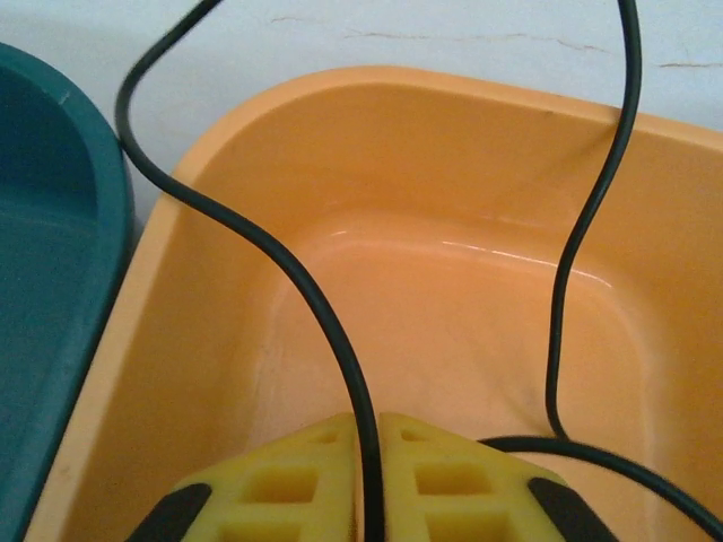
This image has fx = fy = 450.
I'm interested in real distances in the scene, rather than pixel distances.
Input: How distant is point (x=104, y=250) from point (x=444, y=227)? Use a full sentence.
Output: A string stretched from point (x=444, y=227) to point (x=104, y=250) would measure 10.1 cm.
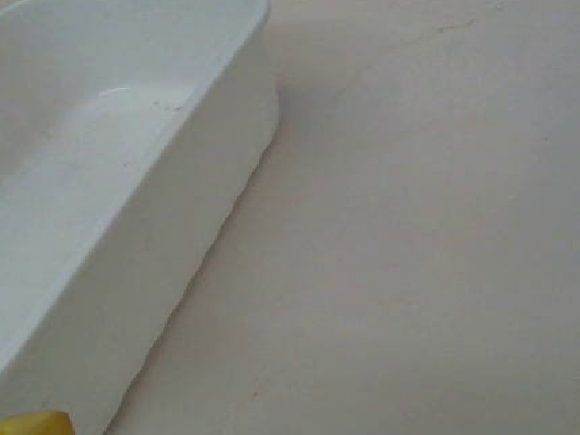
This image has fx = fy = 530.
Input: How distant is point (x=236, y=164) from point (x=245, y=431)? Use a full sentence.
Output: A string stretched from point (x=245, y=431) to point (x=236, y=164) would measure 11.0 cm.
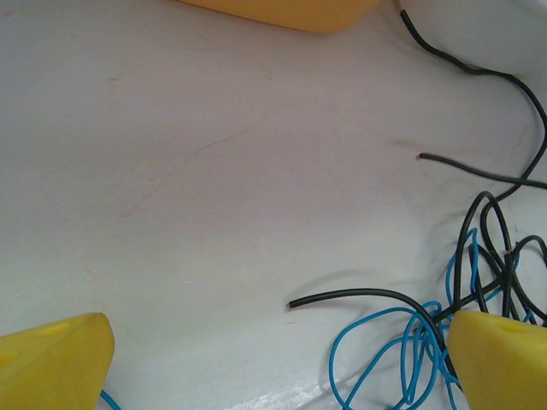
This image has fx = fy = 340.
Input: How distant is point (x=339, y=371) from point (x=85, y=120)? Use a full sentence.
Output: A string stretched from point (x=85, y=120) to point (x=339, y=371) would measure 15.8 cm.
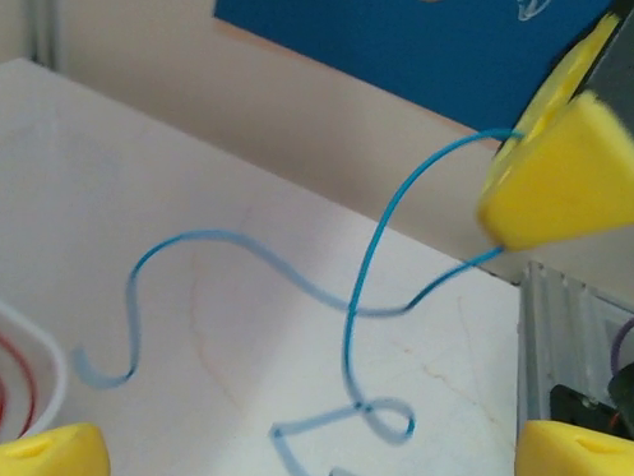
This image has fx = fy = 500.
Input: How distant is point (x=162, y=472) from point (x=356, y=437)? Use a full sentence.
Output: A string stretched from point (x=356, y=437) to point (x=162, y=472) would measure 14.6 cm.
